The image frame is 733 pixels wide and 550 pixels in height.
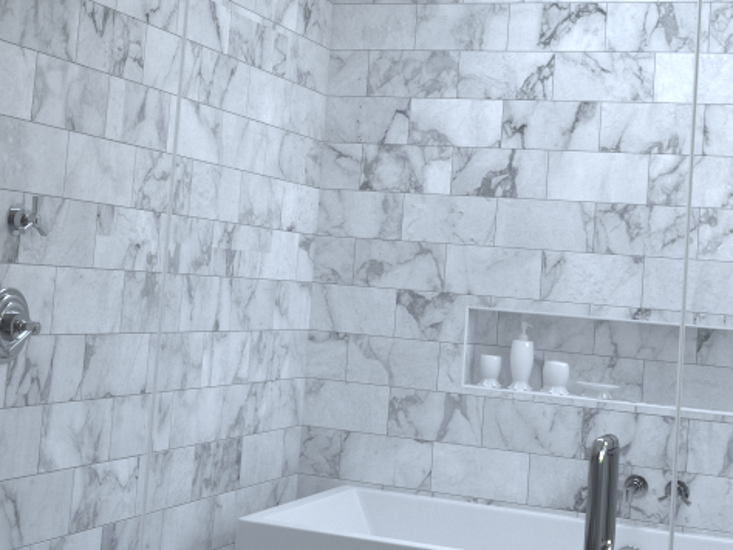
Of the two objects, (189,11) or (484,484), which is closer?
(484,484)

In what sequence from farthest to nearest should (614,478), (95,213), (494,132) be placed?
(494,132), (95,213), (614,478)

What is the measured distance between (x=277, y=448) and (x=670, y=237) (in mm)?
1999

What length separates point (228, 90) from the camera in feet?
21.1

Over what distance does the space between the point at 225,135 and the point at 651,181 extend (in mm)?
1988

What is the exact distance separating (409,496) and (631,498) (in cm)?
93

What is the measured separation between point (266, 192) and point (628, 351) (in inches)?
70.7

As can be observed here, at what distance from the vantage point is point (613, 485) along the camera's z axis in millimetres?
3836

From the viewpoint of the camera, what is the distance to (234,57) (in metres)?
6.52

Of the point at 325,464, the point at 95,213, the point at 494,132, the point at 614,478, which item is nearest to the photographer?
the point at 614,478

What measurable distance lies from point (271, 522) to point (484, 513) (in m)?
0.98

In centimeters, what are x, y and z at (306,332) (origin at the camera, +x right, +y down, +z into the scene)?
(-28, 27, 644)

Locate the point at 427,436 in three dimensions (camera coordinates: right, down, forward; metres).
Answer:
(0.26, 0.70, 6.07)

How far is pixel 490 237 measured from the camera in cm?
641

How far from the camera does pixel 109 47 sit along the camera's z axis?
6087mm

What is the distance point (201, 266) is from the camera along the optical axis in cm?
597

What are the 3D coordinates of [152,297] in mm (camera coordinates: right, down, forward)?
(-895, 92, 5723)

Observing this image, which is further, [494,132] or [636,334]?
[494,132]

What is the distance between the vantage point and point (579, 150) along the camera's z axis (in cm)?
652

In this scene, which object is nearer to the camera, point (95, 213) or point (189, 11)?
point (95, 213)

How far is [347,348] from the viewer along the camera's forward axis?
6354 mm

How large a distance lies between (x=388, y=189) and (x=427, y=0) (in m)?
1.11

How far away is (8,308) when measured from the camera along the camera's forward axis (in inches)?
209
